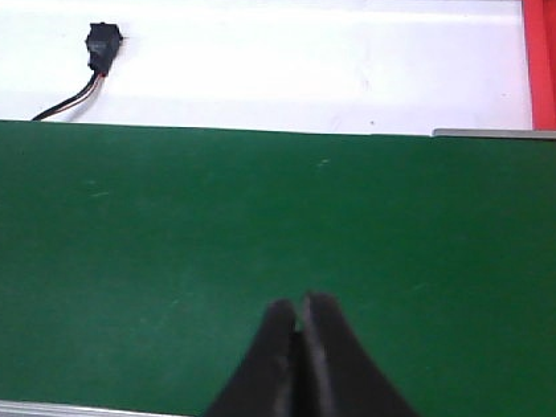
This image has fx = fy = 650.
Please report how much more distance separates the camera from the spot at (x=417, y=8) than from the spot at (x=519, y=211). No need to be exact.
around 16 cm

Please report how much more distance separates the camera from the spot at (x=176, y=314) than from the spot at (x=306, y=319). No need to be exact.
around 20 cm

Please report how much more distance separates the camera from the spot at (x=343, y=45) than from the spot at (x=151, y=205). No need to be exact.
around 13 cm

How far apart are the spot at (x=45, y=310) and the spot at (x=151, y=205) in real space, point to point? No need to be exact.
around 7 cm

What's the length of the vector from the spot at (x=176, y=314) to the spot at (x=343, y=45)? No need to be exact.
around 24 cm

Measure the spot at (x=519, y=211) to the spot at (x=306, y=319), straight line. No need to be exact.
around 23 cm

